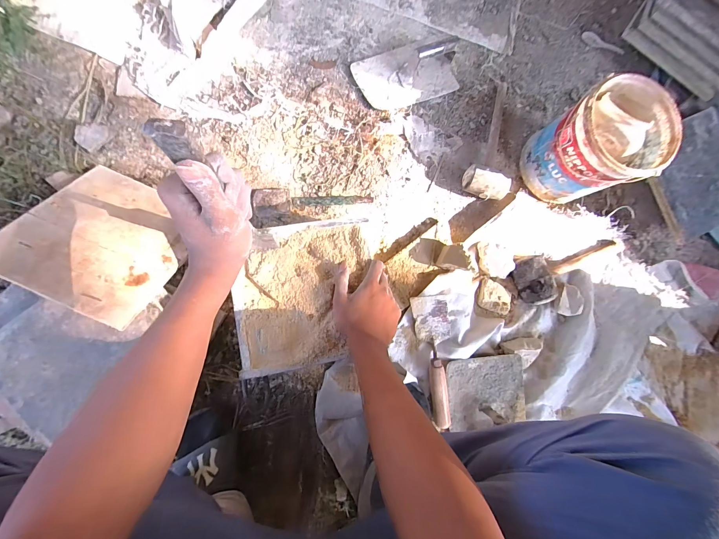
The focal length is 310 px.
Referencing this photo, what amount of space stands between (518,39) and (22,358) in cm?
119.0

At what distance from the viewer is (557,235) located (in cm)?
67.7

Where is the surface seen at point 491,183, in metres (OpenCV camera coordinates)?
(0.274, -0.178, 0.633)

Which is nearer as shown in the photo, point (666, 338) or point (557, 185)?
point (557, 185)

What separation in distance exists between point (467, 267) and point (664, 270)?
1.674ft

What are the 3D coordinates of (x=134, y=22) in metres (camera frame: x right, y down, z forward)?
(-0.463, -0.508, 0.630)

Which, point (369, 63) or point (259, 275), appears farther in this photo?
point (369, 63)

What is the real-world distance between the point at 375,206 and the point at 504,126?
1.213 feet

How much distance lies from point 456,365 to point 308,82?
683 millimetres

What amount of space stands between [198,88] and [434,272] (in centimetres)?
62.1

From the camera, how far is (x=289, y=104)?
0.657m

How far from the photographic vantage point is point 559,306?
0.672 m

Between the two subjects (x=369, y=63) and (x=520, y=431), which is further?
(x=369, y=63)

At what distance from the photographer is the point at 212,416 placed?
56.6cm

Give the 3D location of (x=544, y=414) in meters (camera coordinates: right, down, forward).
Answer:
(0.395, 0.310, 0.649)

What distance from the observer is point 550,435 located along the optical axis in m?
0.321

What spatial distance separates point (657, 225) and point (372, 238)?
2.158 feet

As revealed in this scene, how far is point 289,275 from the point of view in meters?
0.486

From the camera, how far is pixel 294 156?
0.651m

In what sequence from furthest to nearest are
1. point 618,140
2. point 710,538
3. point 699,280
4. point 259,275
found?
1. point 699,280
2. point 618,140
3. point 259,275
4. point 710,538

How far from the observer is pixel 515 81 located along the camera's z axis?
0.731 metres

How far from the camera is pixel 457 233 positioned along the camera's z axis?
0.674m

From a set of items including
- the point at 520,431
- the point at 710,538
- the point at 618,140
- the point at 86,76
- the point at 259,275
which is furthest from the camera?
the point at 86,76
